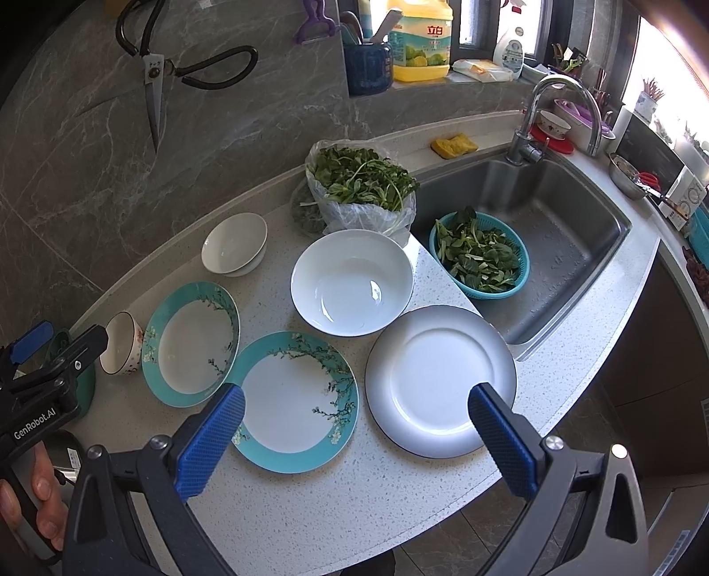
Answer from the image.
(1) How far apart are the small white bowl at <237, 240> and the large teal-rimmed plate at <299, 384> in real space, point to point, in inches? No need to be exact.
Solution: 10 inches.
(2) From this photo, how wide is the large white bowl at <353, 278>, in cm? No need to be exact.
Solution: 15 centimetres.
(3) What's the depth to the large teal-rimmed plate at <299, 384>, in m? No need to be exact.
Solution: 0.33 metres.
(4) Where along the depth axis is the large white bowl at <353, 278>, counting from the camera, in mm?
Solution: 386 millimetres.
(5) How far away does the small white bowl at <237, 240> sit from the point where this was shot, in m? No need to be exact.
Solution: 0.41 metres.
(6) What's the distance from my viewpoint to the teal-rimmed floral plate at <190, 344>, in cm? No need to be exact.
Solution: 37 centimetres.
